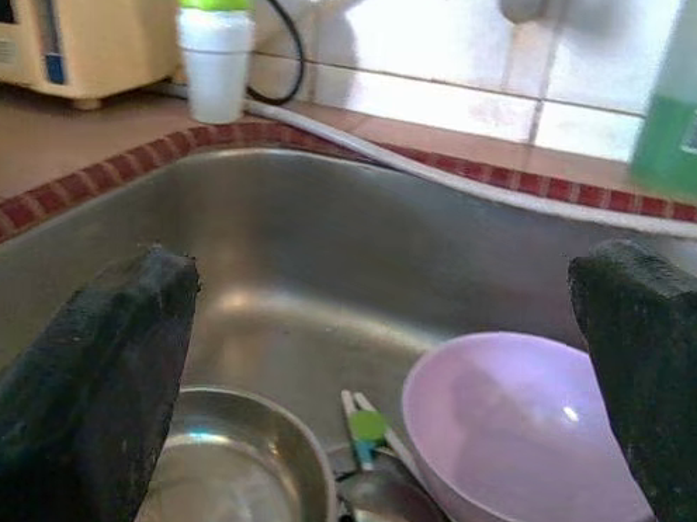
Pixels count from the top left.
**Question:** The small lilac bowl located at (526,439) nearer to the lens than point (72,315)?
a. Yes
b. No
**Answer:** b

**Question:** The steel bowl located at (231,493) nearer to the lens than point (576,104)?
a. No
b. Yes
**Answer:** b

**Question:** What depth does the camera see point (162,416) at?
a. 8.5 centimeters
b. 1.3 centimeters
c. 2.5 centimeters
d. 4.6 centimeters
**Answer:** a

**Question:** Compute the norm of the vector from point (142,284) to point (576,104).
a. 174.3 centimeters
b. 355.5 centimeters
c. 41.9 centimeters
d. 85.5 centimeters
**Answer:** c

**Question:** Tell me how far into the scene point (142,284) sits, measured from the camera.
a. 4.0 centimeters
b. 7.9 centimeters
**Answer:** b

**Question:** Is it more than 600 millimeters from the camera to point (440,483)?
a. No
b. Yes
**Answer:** a

